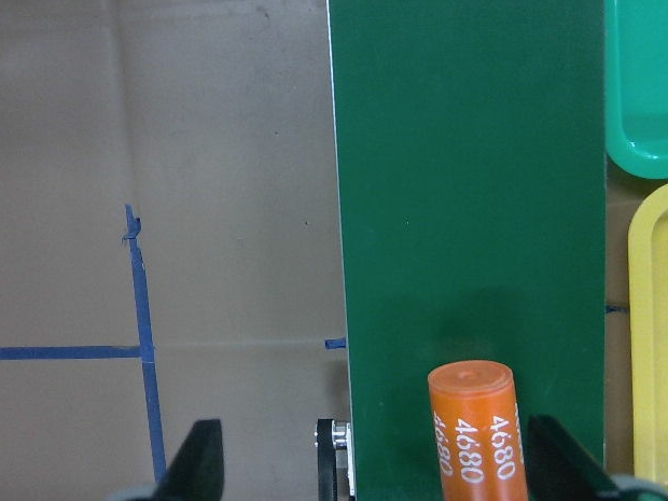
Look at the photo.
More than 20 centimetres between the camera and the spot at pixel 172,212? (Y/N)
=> Y.
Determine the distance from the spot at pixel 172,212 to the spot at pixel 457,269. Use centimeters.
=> 21.2
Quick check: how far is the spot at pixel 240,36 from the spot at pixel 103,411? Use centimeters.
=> 30.5
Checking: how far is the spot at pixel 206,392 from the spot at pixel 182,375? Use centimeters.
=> 2.3
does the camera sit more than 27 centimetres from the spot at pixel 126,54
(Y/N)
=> Y.
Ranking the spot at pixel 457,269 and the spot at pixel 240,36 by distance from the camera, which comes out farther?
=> spot at pixel 240,36
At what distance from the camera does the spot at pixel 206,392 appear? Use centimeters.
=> 38.7
